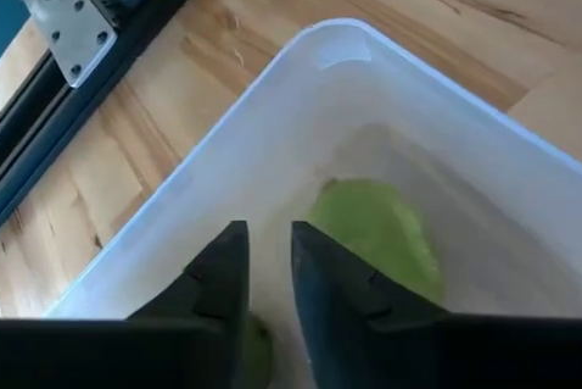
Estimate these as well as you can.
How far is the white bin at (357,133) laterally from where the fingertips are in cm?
Close to 4.3 centimetres to the right.

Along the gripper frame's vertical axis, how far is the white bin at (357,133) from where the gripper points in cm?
Should be 1.2 centimetres up.

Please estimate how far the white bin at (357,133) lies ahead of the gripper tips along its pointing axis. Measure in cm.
7.4 centimetres or so.

